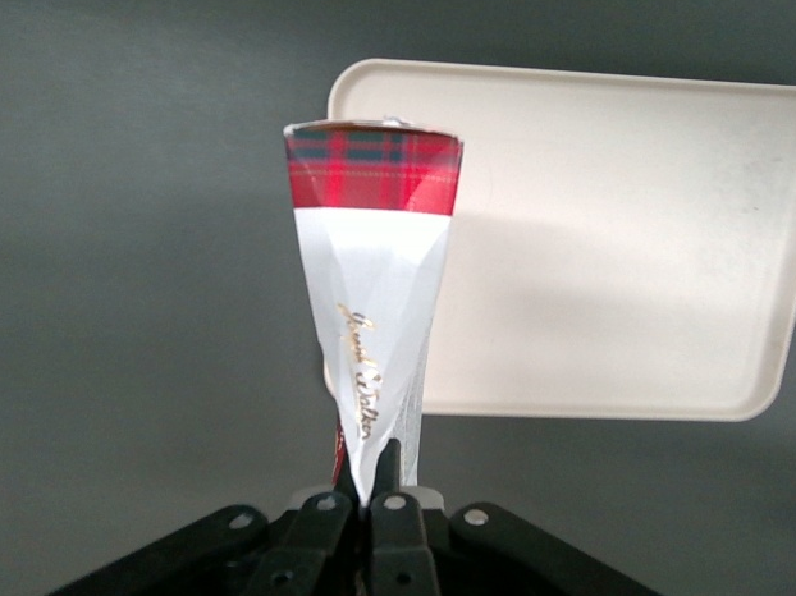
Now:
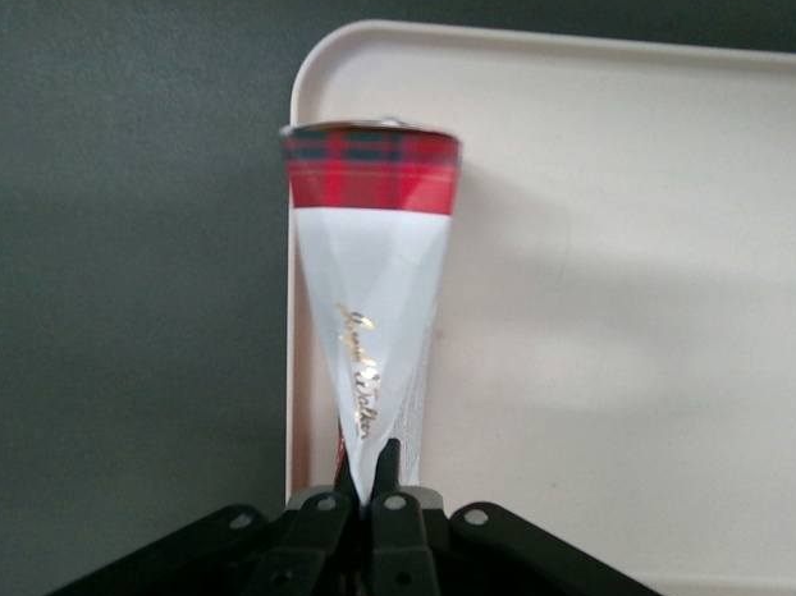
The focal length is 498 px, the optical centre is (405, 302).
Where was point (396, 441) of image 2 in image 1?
on the gripper
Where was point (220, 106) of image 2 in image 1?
[284, 108]
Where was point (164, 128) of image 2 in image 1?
[250, 121]
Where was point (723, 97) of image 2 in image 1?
[575, 97]
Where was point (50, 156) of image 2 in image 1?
[183, 139]
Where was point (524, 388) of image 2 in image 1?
[468, 276]
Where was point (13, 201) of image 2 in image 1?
[160, 166]
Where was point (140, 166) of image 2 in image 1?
[236, 144]
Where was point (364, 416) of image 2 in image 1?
moved
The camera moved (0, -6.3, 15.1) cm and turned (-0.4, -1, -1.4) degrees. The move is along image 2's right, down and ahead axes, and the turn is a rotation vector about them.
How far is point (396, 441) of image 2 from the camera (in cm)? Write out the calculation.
Match in image 1: it moves with the camera, so can't triangulate
Depth ≈ 15.2 cm
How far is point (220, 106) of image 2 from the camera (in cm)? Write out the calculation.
Match in image 1: (284, 108)
Lens distortion: small
With the camera's turn undone = (284, 108) rotated by (0.4, 1, 1.4) degrees = (298, 102)
Disparity in x = 298 − 220 = 78 px
Pixels from centre = 298 − 405 = -107 px
Depth = (focal length × move right − pixels from centre × move ahead) / disparity = (498 × 0 − (-107) × 15.1) / 78 = (0 − (-1615.7)) / 78 = 1615.7 / 78 = 20.7 cm
